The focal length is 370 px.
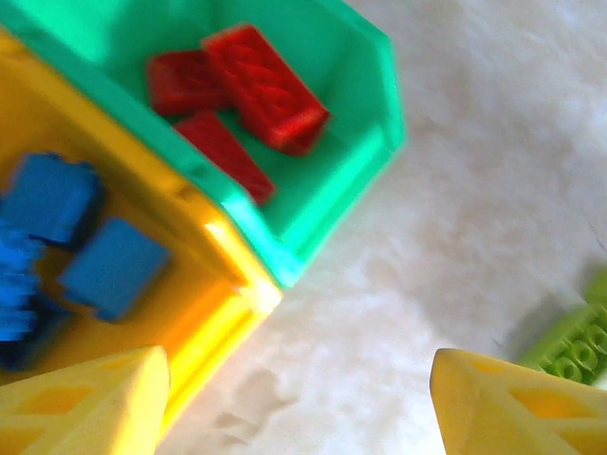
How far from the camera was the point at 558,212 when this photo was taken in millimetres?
272

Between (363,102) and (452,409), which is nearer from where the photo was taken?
(452,409)

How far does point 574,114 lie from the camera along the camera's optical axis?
301 mm

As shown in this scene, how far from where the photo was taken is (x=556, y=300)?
0.827 feet

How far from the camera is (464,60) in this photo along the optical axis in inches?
11.63

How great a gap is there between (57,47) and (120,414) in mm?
147

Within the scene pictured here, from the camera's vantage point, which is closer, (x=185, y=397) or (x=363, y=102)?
(x=185, y=397)

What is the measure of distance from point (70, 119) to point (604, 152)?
1.212 ft

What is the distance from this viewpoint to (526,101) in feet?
0.970

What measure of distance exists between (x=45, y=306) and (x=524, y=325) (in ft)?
0.907

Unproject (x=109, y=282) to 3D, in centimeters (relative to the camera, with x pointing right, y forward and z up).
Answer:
(-8.6, 17.1, -2.4)

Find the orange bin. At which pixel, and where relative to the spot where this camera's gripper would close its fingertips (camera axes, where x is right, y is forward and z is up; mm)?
(203, 327), offset (-42, 71, -8)

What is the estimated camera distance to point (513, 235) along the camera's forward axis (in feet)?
0.852

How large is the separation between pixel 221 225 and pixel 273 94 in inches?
3.46

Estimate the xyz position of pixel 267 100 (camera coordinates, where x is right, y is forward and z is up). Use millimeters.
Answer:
(-15, 195, 68)

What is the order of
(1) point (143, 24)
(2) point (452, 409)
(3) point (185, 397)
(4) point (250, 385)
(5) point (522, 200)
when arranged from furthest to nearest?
(5) point (522, 200), (1) point (143, 24), (4) point (250, 385), (3) point (185, 397), (2) point (452, 409)

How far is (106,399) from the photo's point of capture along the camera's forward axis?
0.066 m

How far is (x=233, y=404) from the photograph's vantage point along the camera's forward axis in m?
0.199
